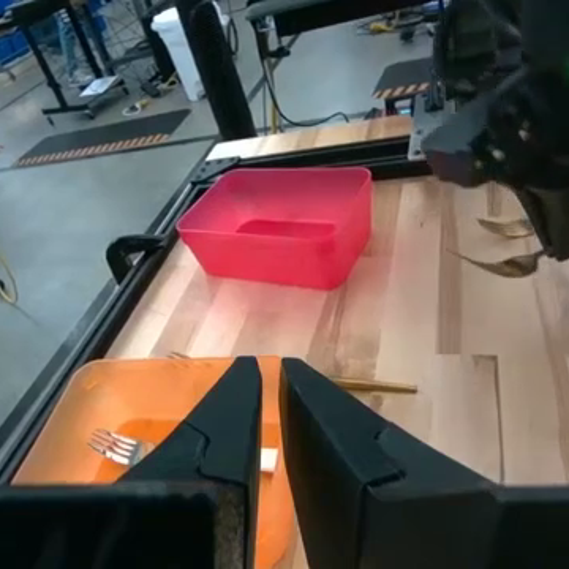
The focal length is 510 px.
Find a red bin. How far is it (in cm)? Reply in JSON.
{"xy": [304, 215], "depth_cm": 59.4}
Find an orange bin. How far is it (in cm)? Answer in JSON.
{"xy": [131, 397], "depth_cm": 43.4}
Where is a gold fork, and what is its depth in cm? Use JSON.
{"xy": [519, 266], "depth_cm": 44.6}
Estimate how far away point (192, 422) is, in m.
0.074
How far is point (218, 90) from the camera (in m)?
1.926
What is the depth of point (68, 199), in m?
3.216
